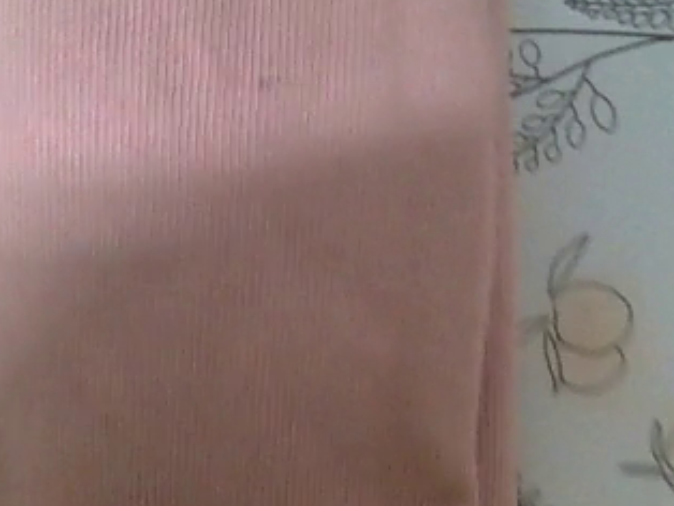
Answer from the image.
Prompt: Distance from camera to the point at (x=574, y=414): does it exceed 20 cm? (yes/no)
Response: no

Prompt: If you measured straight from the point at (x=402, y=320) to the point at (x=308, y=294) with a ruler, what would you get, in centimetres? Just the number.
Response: 1.2

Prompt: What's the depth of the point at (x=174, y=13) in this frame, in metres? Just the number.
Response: 0.108

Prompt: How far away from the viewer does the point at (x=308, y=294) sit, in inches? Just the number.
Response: 4.0

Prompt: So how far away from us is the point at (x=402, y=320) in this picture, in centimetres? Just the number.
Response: 10.4

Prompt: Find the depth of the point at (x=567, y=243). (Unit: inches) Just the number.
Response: 4.3

